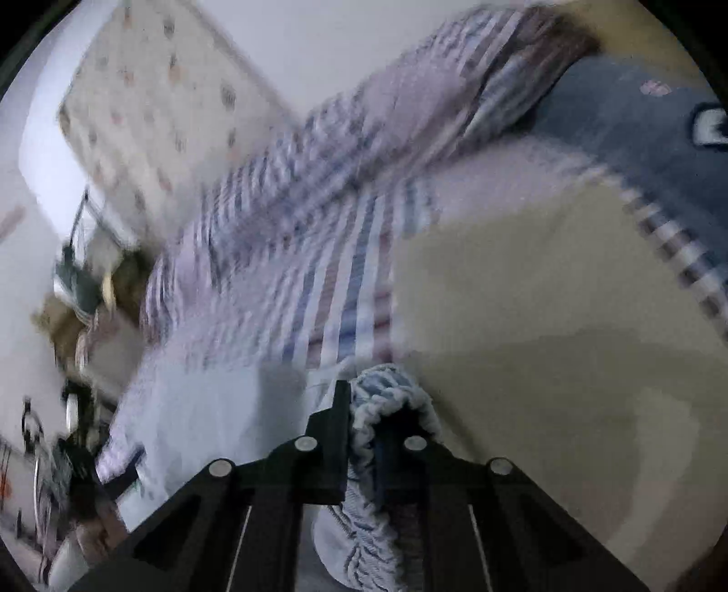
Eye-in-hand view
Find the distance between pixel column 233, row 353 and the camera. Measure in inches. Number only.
19.9

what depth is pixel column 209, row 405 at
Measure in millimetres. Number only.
437

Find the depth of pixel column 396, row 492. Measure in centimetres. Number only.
6.3

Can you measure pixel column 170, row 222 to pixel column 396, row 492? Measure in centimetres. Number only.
169.2

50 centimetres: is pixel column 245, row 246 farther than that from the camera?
Yes

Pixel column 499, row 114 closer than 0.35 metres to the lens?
No

